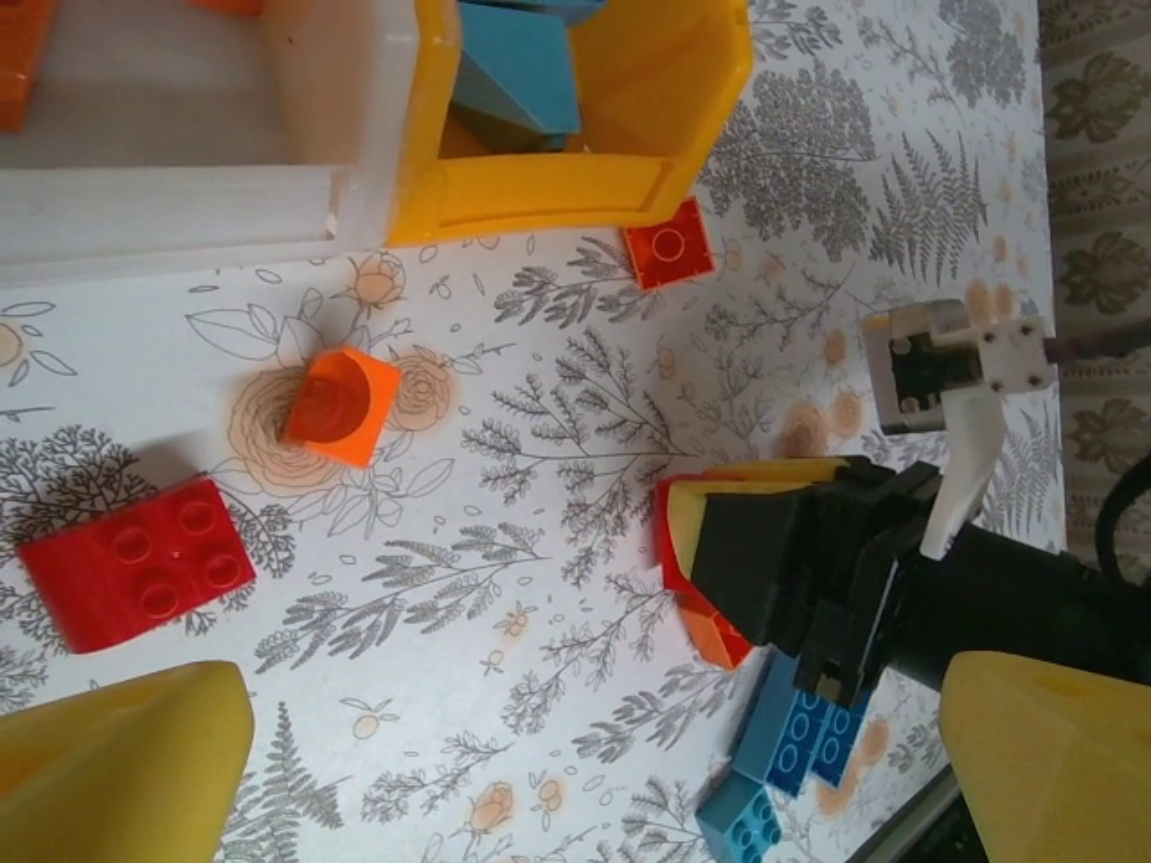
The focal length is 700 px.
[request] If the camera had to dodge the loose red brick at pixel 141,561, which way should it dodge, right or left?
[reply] right
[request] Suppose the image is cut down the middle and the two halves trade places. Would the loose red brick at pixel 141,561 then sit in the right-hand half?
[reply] yes
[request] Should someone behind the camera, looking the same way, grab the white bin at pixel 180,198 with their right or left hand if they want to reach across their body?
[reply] right
